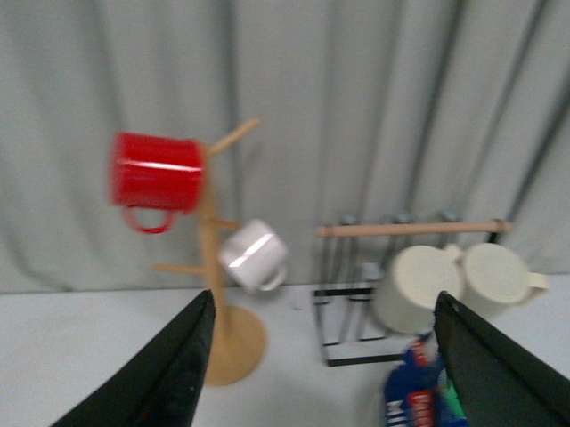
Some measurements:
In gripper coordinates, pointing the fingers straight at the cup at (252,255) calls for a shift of 1.8 inches left and 6.8 inches down.
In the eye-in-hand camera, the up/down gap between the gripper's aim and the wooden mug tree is 12.4 inches down.
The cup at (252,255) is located 12.4 inches from the end effector's fingertips.
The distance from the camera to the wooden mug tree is 19.1 inches.
